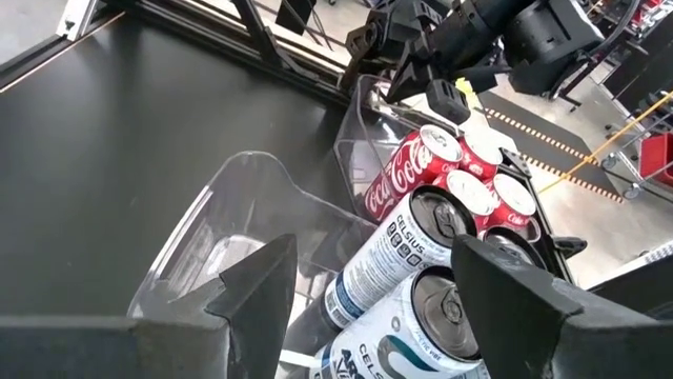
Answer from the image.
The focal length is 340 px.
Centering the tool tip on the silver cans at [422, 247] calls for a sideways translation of 4.1 centimeters right.
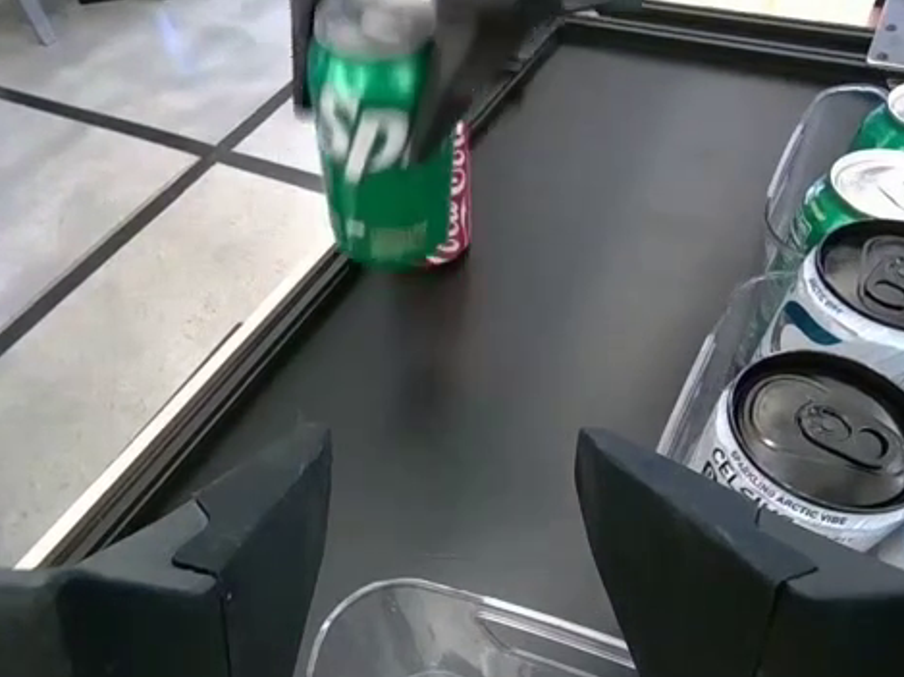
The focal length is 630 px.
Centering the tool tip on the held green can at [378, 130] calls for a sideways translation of 2.1 centimeters left.
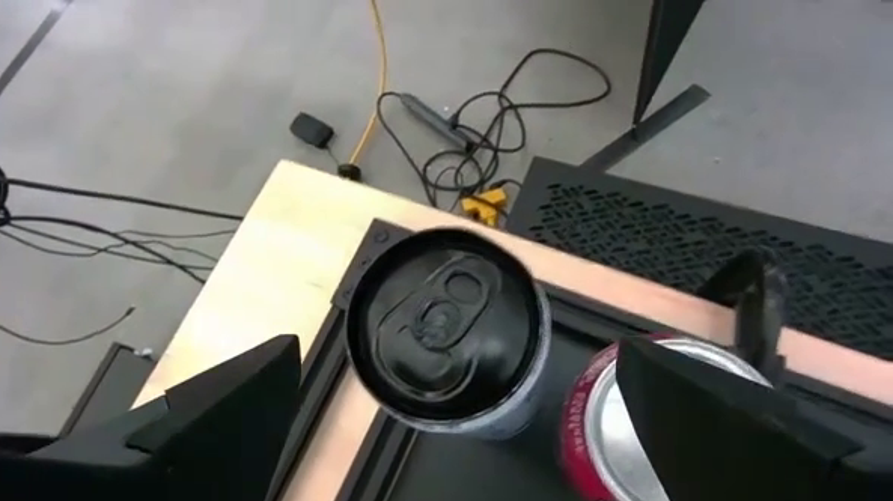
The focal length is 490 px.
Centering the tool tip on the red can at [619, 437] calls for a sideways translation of 5.6 centimeters right.
